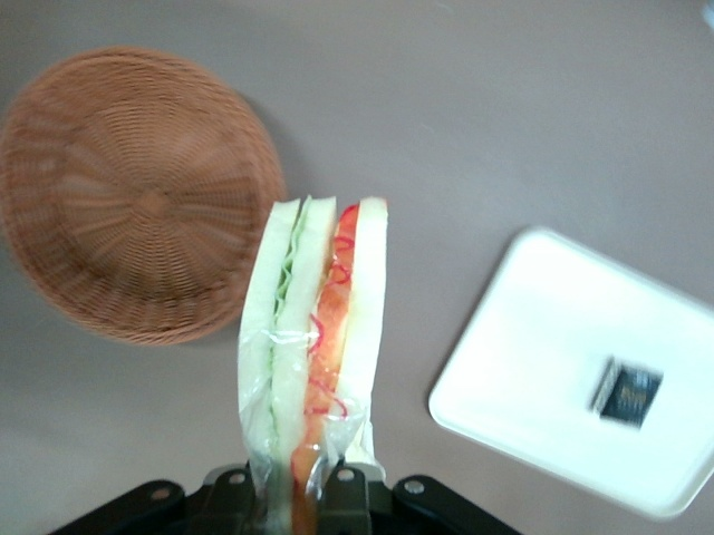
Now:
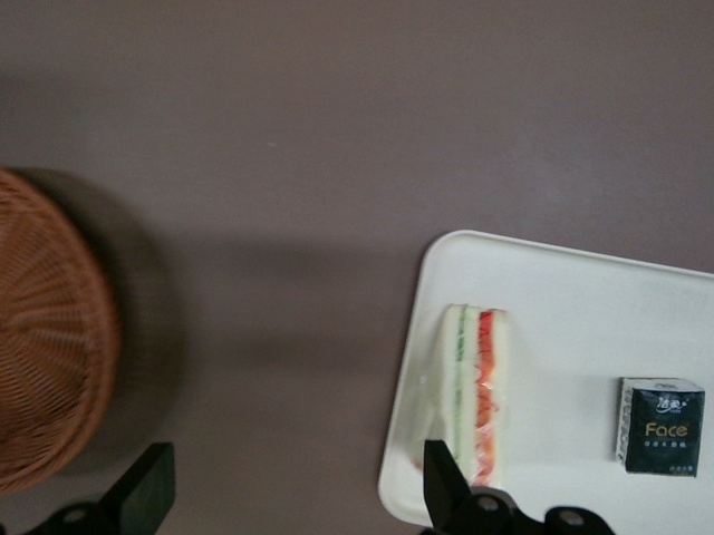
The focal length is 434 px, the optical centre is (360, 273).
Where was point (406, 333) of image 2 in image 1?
[482, 293]
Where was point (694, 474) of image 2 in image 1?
[640, 426]
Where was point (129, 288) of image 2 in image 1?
hidden
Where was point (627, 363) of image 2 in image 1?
[621, 348]
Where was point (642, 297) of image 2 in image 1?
[645, 305]
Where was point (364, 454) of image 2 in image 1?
[425, 373]
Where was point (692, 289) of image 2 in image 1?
[677, 308]
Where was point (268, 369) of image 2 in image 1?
hidden
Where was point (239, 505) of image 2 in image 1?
hidden
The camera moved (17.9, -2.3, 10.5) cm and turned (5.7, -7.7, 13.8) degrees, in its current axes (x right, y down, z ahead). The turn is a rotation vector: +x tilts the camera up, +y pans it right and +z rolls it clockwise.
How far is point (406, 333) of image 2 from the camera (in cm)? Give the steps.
Match in image 1: (482, 293)
Lens distortion: small
Without the rotation = (482, 293) rotated by (-5.7, 7.7, -13.8) degrees = (555, 300)
Shift in x = 555 - 406 = 149 px
Pixels from centre = 555 - 360 = 195 px
Depth = (focal length * move right - pixels from centre * move ahead) / shift = (434 * 17.9 - 195 * 10.5) / 149 = (7768.6 - 2047.5) / 149 = 5721.1 / 149 = 38.4 cm
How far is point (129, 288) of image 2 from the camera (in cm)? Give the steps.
Match in image 1: hidden, so can't triangulate
Depth: about 39.4 cm
